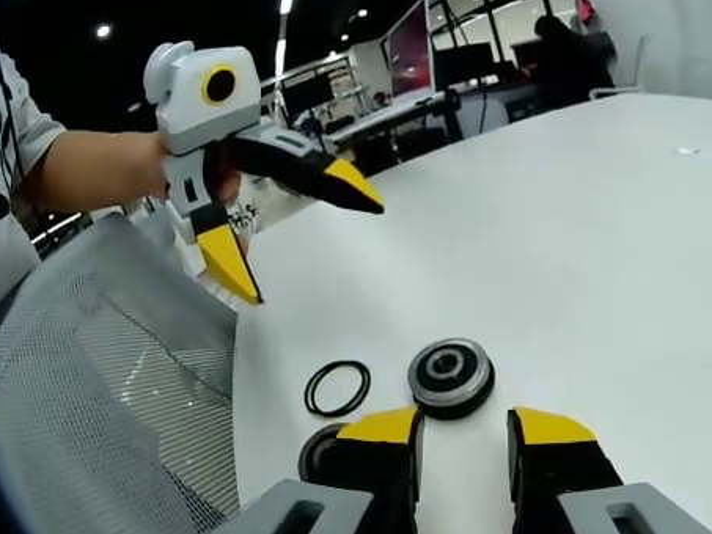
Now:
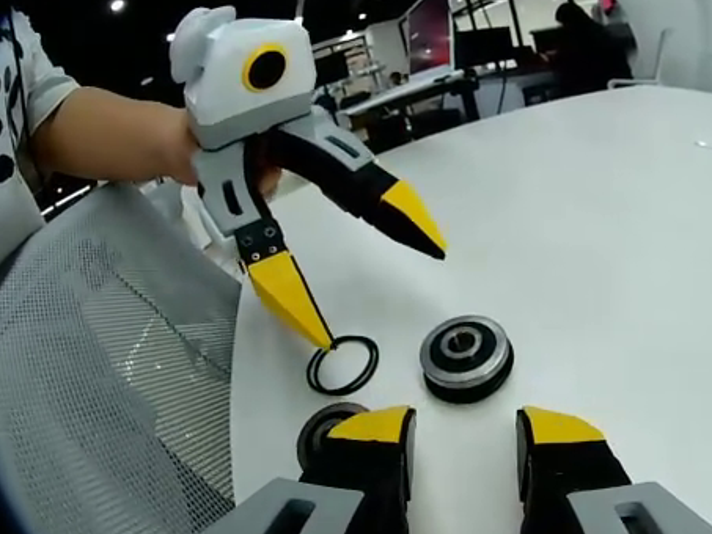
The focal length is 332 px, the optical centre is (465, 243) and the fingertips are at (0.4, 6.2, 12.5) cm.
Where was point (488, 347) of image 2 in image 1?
[469, 367]
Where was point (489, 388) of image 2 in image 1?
[473, 405]
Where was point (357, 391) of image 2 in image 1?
[352, 413]
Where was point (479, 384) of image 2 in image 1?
[463, 401]
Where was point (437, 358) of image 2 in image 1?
[424, 379]
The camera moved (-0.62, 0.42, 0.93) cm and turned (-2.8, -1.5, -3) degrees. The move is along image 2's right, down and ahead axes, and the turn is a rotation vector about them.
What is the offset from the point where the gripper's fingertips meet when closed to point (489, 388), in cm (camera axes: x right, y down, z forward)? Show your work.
Match in image 1: (473, 405)
Lens distortion: too large to triangulate
Depth: about 13.6 cm
Right of the camera: about 1.1 cm
Down from the camera: about 6.4 cm
From the fingertips = (right, down, depth) - fingertips = (1.1, 6.4, 13.6) - (0.4, 6.2, 12.5) = (0.7, 0.2, 1.1) cm
Between the fingers? maybe
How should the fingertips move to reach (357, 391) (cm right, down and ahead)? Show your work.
Match in image 1: (352, 413)
Lens distortion: too large to triangulate
Depth: about 15.6 cm
Right of the camera: about -5.7 cm
Down from the camera: about 7.8 cm
From the fingertips = (right, down, depth) - fingertips = (-5.7, 7.8, 15.6) - (0.4, 6.2, 12.5) = (-6.1, 1.6, 3.1) cm
Between the fingers? no
